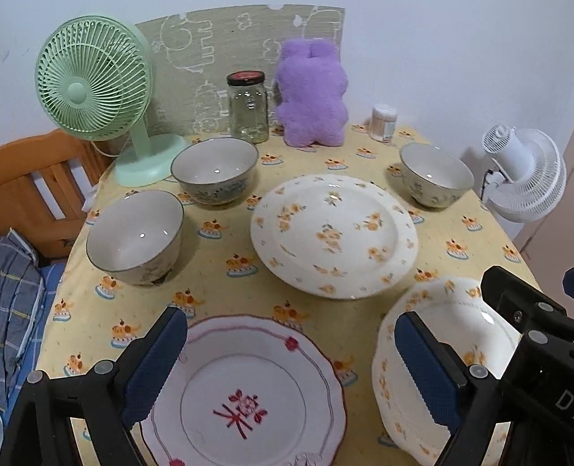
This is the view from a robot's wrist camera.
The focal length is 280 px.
[INFO] point (x=167, y=87) distance from lens: 485 millimeters
[INFO] measured depth of point (x=320, y=213): 379 millimeters
[INFO] closer: point (x=454, y=295) or point (x=387, y=394): Point (x=387, y=394)
[INFO] point (x=490, y=243) range from camera: 351 millimeters
